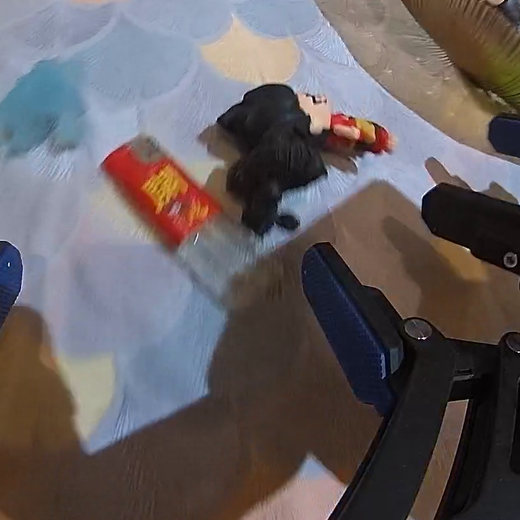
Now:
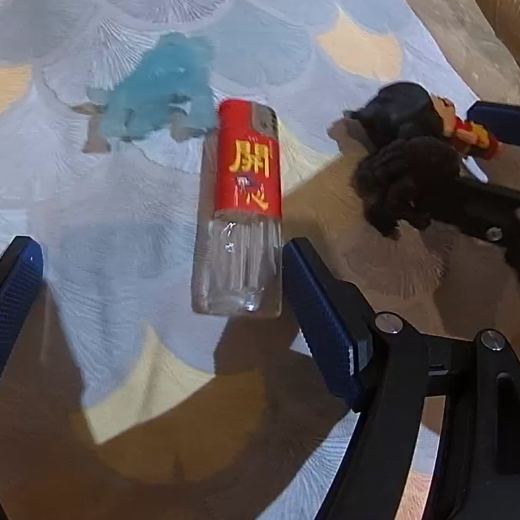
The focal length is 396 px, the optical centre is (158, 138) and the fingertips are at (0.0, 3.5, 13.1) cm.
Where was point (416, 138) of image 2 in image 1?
[279, 138]
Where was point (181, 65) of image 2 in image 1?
[49, 88]
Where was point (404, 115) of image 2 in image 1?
[267, 116]
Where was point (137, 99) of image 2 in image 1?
[13, 120]
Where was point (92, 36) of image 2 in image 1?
out of view
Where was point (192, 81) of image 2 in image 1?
[59, 102]
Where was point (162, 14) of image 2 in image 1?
[50, 40]
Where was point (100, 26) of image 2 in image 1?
out of view
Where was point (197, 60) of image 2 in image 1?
[64, 82]
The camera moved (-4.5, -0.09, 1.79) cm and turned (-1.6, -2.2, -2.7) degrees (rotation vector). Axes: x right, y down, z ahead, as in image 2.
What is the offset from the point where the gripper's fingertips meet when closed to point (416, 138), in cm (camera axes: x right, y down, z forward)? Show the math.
Match in image 1: (279, 138)
Lens distortion: too large to triangulate
Estimated depth ≈ 11.3 cm
Right of the camera ≈ 8.7 cm
Down from the camera ≈ 0.0 cm
From the fingertips = (right, down, depth) - fingertips = (8.7, 0.0, 11.3) - (0.0, 3.5, 13.1) = (8.7, -3.5, -1.8) cm
Between the fingers? no
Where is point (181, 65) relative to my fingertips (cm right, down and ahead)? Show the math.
Match in image 1: (49, 88)
Lens distortion: small
Without the rotation = (49, 88) rotated by (1.6, 2.2, 2.7) degrees = (67, 73)
Parallax in x = 67 - 181 = -114 px
Pixels from centre = 67 - 158 = -91 px
Depth = (focal length · move right - pixels from centre · move ahead) / parallax = (396 · (-4.5) - (-91) · 1.79) / (-114) = (-1782 - (-162.89)) / (-114) = -1619.11 / (-114) = 14.2 cm
Right of the camera = (x - centre x) · depth / focal length = (181 - 158) · 14.2 / 396 = 0.8 cm
Down from the camera = (y - centre y) · depth / focal length = (65 - 138) · 14.2 / 396 = -2.6 cm
From the fingertips = (right, down, depth) - fingertips = (0.8, -2.6, 14.2) - (0.0, 3.5, 13.1) = (0.8, -6.1, 1.1) cm
Between the fingers? no
